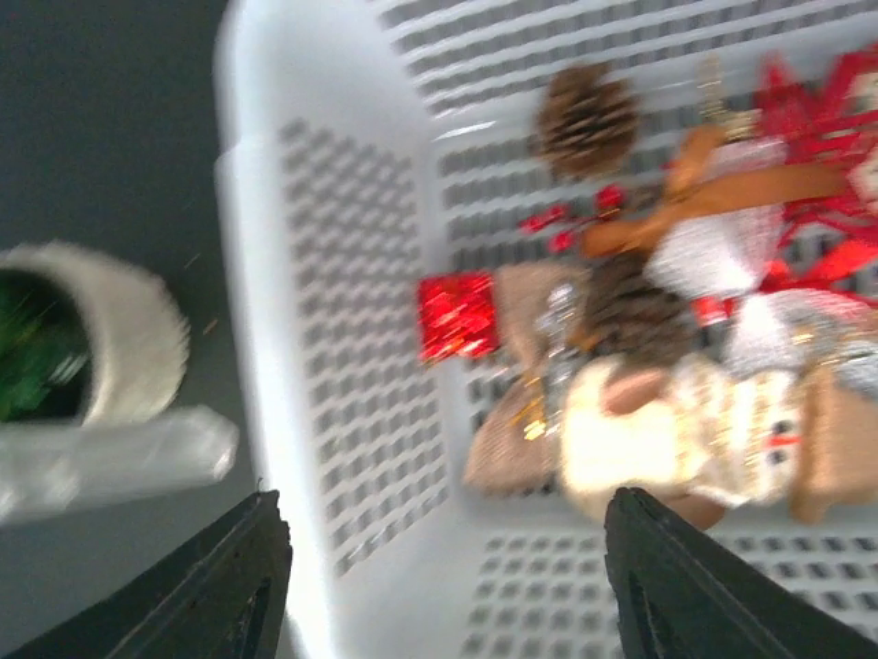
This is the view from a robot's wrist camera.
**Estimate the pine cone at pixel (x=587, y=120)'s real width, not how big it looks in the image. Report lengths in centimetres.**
4.1 centimetres

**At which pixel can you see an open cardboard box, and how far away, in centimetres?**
The camera can't see the open cardboard box from here.

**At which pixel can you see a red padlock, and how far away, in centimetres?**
I don't see any red padlock in this image.

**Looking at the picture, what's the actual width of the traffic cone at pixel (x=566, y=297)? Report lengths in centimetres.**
I don't see any traffic cone in this image.

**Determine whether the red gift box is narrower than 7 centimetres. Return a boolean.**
true

